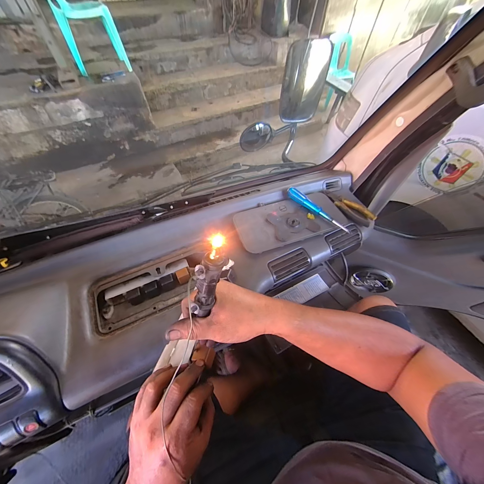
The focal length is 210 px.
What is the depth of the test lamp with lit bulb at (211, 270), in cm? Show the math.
Edge pixels: (221, 234), (196, 316)
Actual size parallel to the image plane ≈ 9.8 cm
Apparent size = √((221 − 196)² + (316 − 234)²) = 86 px
Distance = focal length × actual size ÷ apparent size = 210 × 9.8 ÷ 86 = 23.9 cm
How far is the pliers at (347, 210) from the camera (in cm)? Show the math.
Edge pixels: (324, 191), (374, 221)
Actual size parallel to the image plane ≈ 16.4 cm
Apparent size = √((374 − 324)² + (221 − 191)²) = 58 px
Distance = focal length × actual size ÷ apparent size = 210 × 16.4 ÷ 58 = 59.4 cm
